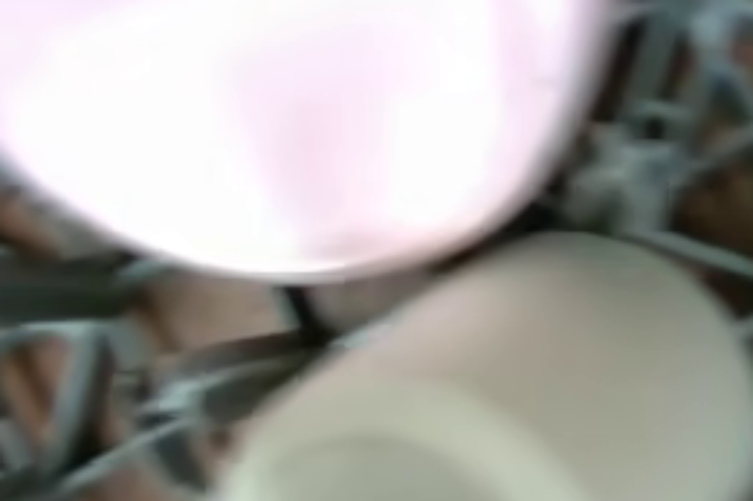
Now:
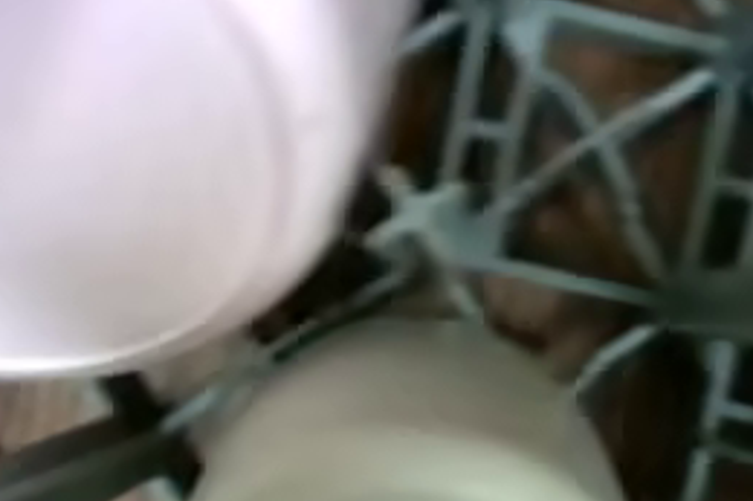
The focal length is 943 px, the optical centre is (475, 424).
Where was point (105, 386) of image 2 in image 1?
[288, 300]
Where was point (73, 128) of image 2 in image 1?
[352, 64]
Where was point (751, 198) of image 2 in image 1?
out of view
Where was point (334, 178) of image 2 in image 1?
[557, 129]
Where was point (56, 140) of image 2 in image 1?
[336, 72]
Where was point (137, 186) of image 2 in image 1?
[392, 119]
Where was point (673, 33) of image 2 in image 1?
out of view
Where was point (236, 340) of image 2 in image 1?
[409, 276]
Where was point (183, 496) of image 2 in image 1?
hidden
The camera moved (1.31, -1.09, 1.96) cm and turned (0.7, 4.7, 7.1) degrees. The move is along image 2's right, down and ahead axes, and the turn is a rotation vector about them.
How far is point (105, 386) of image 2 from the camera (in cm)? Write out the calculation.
Match in image 1: (288, 300)
Lens distortion: small
Without the rotation = (288, 300) rotated by (-0.7, -4.7, -7.1) degrees = (193, 339)
Parallax in x = 193 − 105 = 88 px
Pixels from centre = 193 − 475 = -282 px
Depth = (focal length × move right − pixels from centre × move ahead) ÷ parallax = (943 × 1.31 − (-282) × 1.96) ÷ 88 = (1235.33 − (-552.72)) ÷ 88 = 1788.05 ÷ 88 = 20.3 cm
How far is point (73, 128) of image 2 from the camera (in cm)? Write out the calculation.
Match in image 1: (352, 64)
Lens distortion: small
Without the rotation = (352, 64) rotated by (-0.7, -4.7, -7.1) degrees = (230, 94)
Parallax in x = 230 − 73 = 157 px
Pixels from centre = 230 − 475 = -245 px
Depth = (focal length × move right − pixels from centre × move ahead) ÷ parallax = (943 × 1.31 − (-245) × 1.96) ÷ 157 = (1235.33 − (-480.2)) ÷ 157 = 1715.53 ÷ 157 = 10.9 cm
